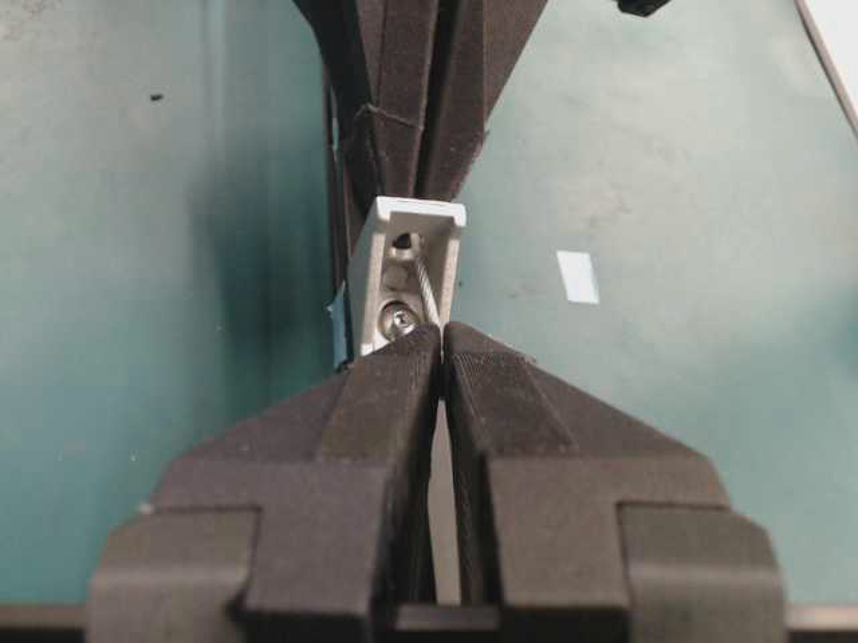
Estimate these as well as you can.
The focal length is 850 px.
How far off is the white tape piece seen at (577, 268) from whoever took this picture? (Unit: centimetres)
25.8
